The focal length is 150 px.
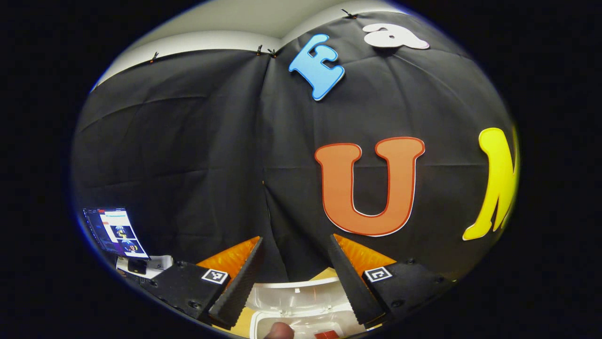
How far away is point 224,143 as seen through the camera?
53.8 centimetres

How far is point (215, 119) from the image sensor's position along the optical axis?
51.4 cm

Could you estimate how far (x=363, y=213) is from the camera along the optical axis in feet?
1.24

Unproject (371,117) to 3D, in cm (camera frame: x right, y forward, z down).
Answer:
(18.5, 32.8, -16.4)

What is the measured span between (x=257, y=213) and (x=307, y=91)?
1.907 ft

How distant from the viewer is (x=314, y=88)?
1.419 feet

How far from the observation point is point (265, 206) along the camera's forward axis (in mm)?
617

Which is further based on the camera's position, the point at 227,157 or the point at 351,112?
the point at 227,157

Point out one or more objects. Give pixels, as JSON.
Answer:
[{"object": "garbage bin", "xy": [301, 325]}, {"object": "raised lid", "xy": [294, 296]}, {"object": "monitor", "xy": [115, 230]}]

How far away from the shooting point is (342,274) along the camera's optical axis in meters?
0.08

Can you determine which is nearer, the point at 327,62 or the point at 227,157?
the point at 327,62

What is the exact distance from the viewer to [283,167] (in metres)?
0.53

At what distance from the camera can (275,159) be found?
55.0 cm

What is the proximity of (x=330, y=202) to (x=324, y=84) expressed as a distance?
427 mm

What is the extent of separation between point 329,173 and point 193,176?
0.52 metres

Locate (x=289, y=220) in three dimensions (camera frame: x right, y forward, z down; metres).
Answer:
(-0.039, 0.571, 0.209)

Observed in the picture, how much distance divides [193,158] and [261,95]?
42.3 centimetres
